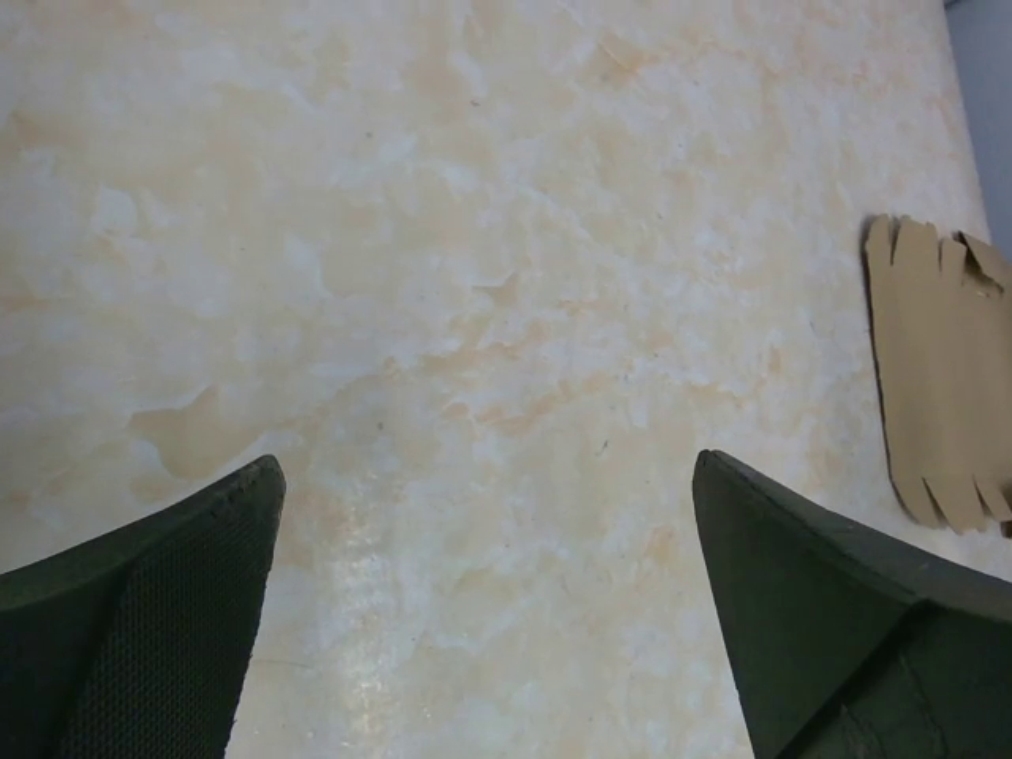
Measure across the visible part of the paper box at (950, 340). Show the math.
Real size ~ 26.8 cm
Edges: (920, 222), (998, 522)
Size in pixels = sqrt((998 - 920)**2 + (522 - 222)**2) = 310 px
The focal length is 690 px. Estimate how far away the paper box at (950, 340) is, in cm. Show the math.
Depth = focal length * real size / size in pixels = 690 * 26.8 / 310 = 59.7 cm
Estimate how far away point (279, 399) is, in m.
0.25
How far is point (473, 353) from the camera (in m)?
0.30
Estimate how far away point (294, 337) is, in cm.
25.7
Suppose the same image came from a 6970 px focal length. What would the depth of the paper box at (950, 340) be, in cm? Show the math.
Depth = focal length * real size / size in pixels = 6970 * 26.8 / 310 = 602.6 cm
